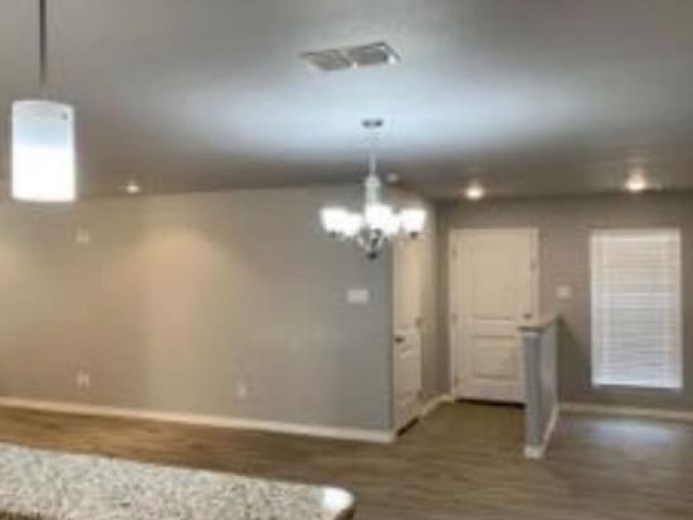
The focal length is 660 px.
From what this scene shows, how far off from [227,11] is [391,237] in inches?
137

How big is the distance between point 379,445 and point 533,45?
14.5 ft

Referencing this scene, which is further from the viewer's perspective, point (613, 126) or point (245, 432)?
point (245, 432)

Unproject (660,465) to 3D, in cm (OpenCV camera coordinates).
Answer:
(262, 171, 555)

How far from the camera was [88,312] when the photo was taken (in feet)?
24.9

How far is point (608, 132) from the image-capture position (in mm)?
4189

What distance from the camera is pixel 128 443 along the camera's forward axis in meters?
6.20

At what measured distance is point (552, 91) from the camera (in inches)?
127

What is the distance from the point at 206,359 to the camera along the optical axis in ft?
23.1

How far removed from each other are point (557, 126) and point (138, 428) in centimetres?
508

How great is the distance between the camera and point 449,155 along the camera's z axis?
4.99m

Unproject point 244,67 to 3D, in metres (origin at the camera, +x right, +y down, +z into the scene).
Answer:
(-0.43, -0.82, 2.83)

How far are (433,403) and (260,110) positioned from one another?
5.30 meters

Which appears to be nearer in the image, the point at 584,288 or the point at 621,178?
the point at 621,178

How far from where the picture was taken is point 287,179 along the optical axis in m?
6.19

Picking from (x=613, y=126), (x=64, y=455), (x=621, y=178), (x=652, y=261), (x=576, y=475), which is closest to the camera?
(x=64, y=455)

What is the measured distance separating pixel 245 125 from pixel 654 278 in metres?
5.51

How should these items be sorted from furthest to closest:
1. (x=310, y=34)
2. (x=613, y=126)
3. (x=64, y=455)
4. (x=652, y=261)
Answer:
1. (x=652, y=261)
2. (x=613, y=126)
3. (x=310, y=34)
4. (x=64, y=455)

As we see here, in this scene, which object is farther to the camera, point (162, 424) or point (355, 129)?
point (162, 424)

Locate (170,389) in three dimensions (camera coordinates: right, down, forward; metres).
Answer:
(-1.92, 1.41, 7.18)

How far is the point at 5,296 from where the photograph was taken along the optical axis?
26.3 ft

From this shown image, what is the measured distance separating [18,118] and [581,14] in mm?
1804

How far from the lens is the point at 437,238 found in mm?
8359
